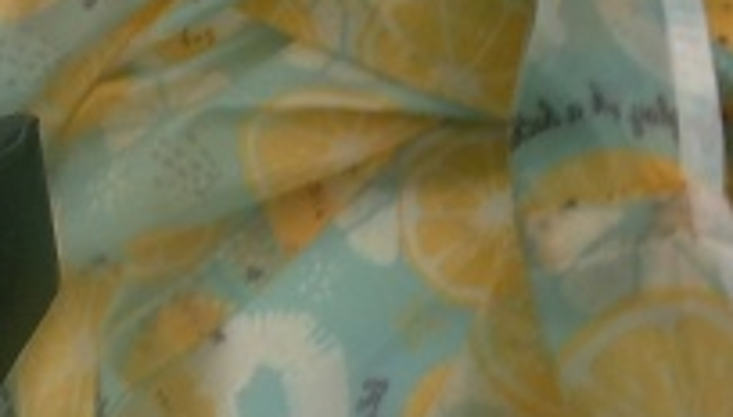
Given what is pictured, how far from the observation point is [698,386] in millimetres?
130

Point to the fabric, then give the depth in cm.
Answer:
[393, 285], 19.9 cm

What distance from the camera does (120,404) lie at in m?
0.18

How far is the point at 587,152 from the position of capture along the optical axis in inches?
5.40

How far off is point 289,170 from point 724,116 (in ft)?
0.31

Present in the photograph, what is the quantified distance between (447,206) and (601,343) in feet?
0.22

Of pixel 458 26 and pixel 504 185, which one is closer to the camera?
pixel 458 26

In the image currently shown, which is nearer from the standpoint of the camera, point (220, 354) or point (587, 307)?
point (587, 307)

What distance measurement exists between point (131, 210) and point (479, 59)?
0.09 meters

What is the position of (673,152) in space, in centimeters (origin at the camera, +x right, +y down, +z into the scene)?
(5.3, -1.0, 13.7)

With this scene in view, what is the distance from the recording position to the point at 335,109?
18.7 cm

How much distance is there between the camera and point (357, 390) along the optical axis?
0.641 feet

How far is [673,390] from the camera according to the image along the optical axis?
0.431 feet

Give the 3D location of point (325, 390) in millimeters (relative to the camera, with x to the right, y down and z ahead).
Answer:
(-10, 45, 198)

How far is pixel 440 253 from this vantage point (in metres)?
0.20

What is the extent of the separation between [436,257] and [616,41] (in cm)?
7.5

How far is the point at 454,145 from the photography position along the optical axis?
0.19 m

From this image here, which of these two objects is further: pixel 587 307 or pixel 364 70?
pixel 364 70
